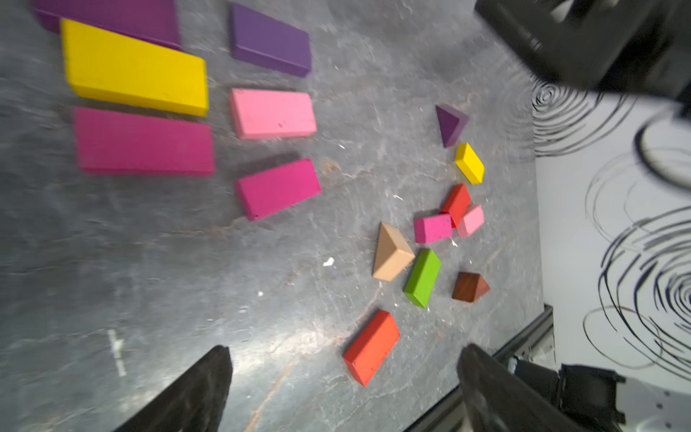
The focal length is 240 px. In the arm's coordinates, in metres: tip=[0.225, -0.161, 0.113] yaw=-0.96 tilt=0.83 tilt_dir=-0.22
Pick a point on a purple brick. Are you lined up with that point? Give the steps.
Purple brick: pixel (267, 42)
Going straight down, the gripper lands at: (252, 298)
Offset right in the image ≈ 0.003 m
Offset up in the image ≈ 0.177 m
Image right, in the arm's axes = (cos(yaw), sin(yaw)) = (cos(-0.96), sin(-0.96)) = (0.574, -0.819)
Image up, in the arm's axes = (-sin(yaw), cos(yaw)) = (0.819, 0.574)
Move = offset right × image right + offset up × image up = 0.003 × (0.574, -0.819) + 0.177 × (0.819, 0.574) = (0.147, 0.099) m
Target = tip + move = (0.225, -0.161) + (0.147, 0.099) = (0.372, -0.062) m
Distance to move = √(0.147² + 0.099²) = 0.177 m
Lined up (within 0.02 m)? 0.177 ≥ 0.02, so no
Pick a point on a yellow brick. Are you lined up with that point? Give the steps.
Yellow brick: pixel (121, 69)
Going straight down, the gripper lands at: (252, 298)
Offset right in the image ≈ -0.076 m
Offset up in the image ≈ 0.127 m
Image right, in the arm's axes = (cos(yaw), sin(yaw)) = (cos(-0.96), sin(-0.96)) = (0.574, -0.819)
Image up, in the arm's axes = (-sin(yaw), cos(yaw)) = (0.819, 0.574)
Move = offset right × image right + offset up × image up = -0.076 × (0.574, -0.819) + 0.127 × (0.819, 0.574) = (0.060, 0.135) m
Target = tip + move = (0.225, -0.161) + (0.060, 0.135) = (0.285, -0.026) m
Distance to move = √(0.060² + 0.135²) = 0.148 m
Lined up (within 0.02 m)? 0.148 ≥ 0.02, so no
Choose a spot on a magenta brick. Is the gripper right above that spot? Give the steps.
Magenta brick: pixel (433, 228)
Going straight down, the gripper lands at: (252, 298)
Offset right in the image ≈ 0.210 m
Offset up in the image ≈ 0.049 m
Image right, in the arm's axes = (cos(yaw), sin(yaw)) = (cos(-0.96), sin(-0.96)) = (0.574, -0.819)
Image up, in the arm's axes = (-sin(yaw), cos(yaw)) = (0.819, 0.574)
Move = offset right × image right + offset up × image up = 0.210 × (0.574, -0.819) + 0.049 × (0.819, 0.574) = (0.161, -0.144) m
Target = tip + move = (0.225, -0.161) + (0.161, -0.144) = (0.386, -0.305) m
Distance to move = √(0.161² + (-0.144)²) = 0.216 m
Lined up (within 0.02 m)? 0.216 ≥ 0.02, so no
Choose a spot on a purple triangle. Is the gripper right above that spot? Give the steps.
Purple triangle: pixel (452, 119)
Going straight down, the gripper lands at: (252, 298)
Offset right in the image ≈ 0.255 m
Offset up in the image ≈ 0.189 m
Image right, in the arm's axes = (cos(yaw), sin(yaw)) = (cos(-0.96), sin(-0.96)) = (0.574, -0.819)
Image up, in the arm's axes = (-sin(yaw), cos(yaw)) = (0.819, 0.574)
Move = offset right × image right + offset up × image up = 0.255 × (0.574, -0.819) + 0.189 × (0.819, 0.574) = (0.301, -0.100) m
Target = tip + move = (0.225, -0.161) + (0.301, -0.100) = (0.526, -0.261) m
Distance to move = √(0.301² + (-0.100)²) = 0.317 m
Lined up (within 0.02 m)? 0.317 ≥ 0.02, so no
